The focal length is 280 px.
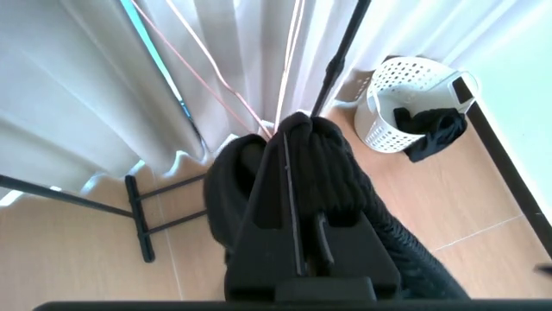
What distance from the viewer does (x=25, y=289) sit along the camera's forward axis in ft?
3.82

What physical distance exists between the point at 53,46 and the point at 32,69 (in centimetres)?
11.3

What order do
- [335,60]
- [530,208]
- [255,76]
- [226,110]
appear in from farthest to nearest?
[530,208], [226,110], [255,76], [335,60]

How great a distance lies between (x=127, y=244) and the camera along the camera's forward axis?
1.25 m

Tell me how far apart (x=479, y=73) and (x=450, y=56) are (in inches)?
10.24

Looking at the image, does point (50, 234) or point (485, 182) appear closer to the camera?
point (50, 234)

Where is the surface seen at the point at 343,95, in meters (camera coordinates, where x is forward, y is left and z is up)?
(1.432, -0.358, 0.299)

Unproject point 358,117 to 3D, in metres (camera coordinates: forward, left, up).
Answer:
(1.410, -0.426, 0.187)

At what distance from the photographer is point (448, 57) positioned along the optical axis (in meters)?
1.30

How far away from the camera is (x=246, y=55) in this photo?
0.80 metres

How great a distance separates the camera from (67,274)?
1192 mm

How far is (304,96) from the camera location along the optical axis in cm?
133.7

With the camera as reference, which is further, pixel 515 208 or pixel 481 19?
pixel 515 208

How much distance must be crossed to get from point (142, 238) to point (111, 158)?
1.231 feet

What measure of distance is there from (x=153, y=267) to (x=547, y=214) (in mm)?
1825

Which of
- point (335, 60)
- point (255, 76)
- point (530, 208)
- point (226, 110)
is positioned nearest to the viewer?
point (335, 60)

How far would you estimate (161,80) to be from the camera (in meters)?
0.74

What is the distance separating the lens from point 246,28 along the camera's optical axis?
71.3 centimetres

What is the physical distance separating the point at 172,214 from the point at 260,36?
2.907 feet

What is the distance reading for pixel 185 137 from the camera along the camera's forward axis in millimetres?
1119

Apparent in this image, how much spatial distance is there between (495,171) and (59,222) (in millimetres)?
2137

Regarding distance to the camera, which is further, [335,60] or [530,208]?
[530,208]

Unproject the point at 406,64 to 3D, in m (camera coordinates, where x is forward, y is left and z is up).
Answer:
(1.286, -0.611, 0.412)
